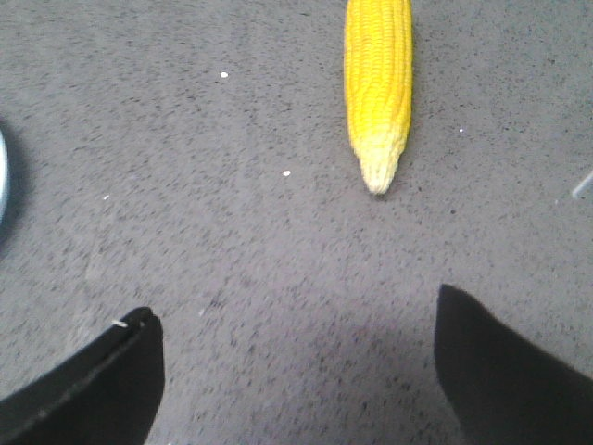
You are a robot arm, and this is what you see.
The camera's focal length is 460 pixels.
In its own frame, the gripper should go toward the corn at pixel column 378, row 88 by 5.2 centimetres to the right and 4.1 centimetres up.
The camera is separated from the corn at pixel column 378, row 88 by 30.5 centimetres.
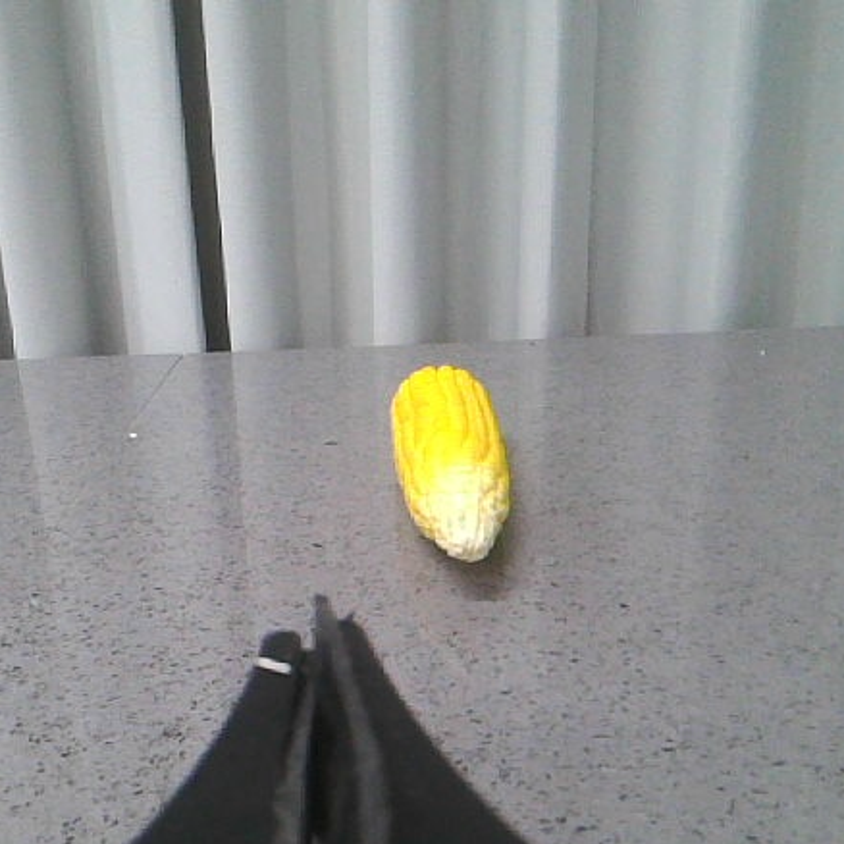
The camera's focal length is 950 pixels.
The camera is separated from the corn at pixel column 451, row 461 by 37.7 centimetres.
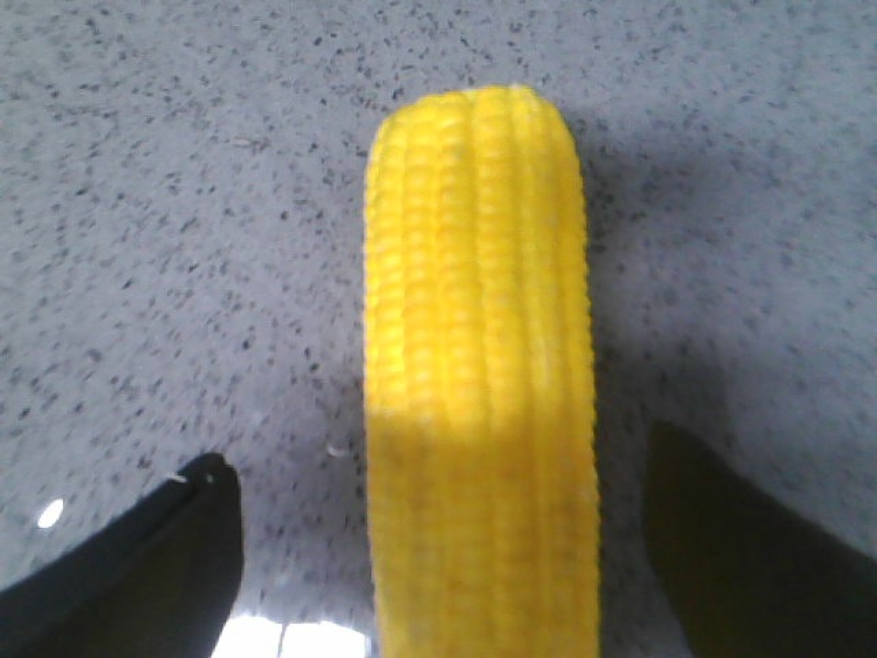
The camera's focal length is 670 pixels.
The camera is separated from the corn at pixel column 481, row 372 by 13.1 centimetres.
